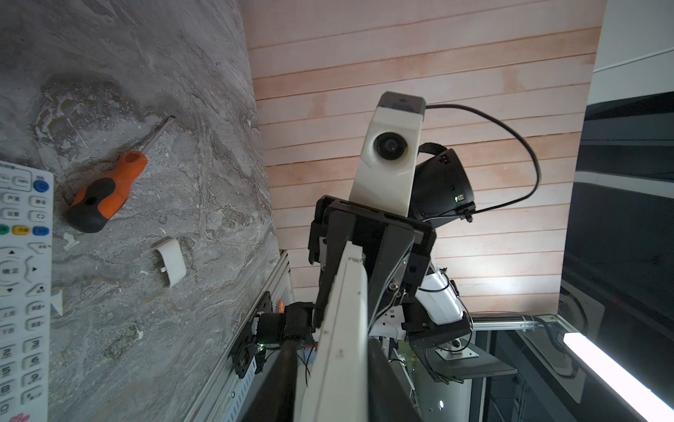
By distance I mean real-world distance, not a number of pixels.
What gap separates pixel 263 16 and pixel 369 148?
72.8cm

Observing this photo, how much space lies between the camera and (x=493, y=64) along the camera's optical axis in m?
0.651

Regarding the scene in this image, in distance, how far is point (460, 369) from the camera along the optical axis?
2.435ft

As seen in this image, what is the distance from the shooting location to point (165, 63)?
13.37 inches

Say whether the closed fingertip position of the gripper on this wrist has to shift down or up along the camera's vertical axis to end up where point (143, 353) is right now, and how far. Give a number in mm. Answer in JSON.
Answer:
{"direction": "down", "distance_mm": 96}

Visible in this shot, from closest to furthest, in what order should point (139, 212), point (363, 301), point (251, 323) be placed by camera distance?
point (363, 301), point (139, 212), point (251, 323)

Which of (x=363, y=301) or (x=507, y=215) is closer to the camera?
(x=363, y=301)

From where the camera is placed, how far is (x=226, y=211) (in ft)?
1.548

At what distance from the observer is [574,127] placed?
0.677 metres

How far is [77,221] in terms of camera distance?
202mm

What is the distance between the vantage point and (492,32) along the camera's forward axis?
630 mm

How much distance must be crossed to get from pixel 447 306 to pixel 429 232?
0.296 meters

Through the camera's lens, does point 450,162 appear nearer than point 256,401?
No

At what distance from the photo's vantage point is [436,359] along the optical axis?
81.3 cm

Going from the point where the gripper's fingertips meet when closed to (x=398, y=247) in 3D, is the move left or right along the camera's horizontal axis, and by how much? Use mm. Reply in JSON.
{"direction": "right", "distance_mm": 48}

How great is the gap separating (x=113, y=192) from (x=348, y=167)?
614 mm

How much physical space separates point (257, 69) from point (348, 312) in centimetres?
78.6

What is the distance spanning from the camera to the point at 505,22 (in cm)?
62.1

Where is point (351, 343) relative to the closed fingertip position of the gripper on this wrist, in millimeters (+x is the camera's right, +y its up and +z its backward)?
(8, 12, 16)

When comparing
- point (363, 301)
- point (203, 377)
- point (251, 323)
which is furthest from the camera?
point (251, 323)

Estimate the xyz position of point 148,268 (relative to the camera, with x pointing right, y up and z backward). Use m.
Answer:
(-0.221, -0.057, -0.289)

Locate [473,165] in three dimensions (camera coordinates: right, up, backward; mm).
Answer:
(444, 152, -730)

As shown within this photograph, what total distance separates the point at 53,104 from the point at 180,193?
159 millimetres

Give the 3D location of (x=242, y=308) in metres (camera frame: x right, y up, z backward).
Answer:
(-0.187, -0.181, -0.506)

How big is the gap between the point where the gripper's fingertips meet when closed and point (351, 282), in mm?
29

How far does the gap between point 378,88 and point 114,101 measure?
0.619 meters

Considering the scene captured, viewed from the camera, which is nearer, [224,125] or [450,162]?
[450,162]
